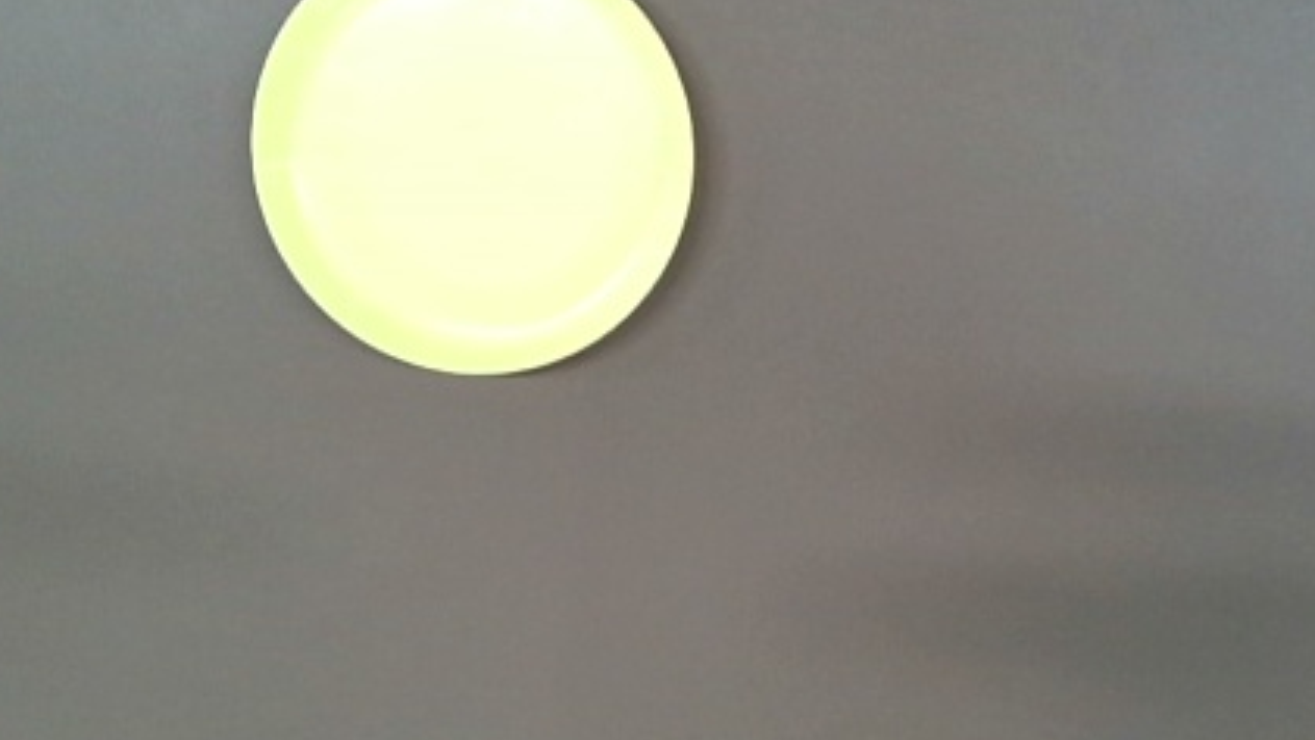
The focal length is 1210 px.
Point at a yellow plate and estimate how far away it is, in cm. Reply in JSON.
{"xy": [470, 117], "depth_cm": 51.4}
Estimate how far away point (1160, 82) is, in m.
0.510
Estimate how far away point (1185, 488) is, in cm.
53.9
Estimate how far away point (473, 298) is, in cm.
52.7
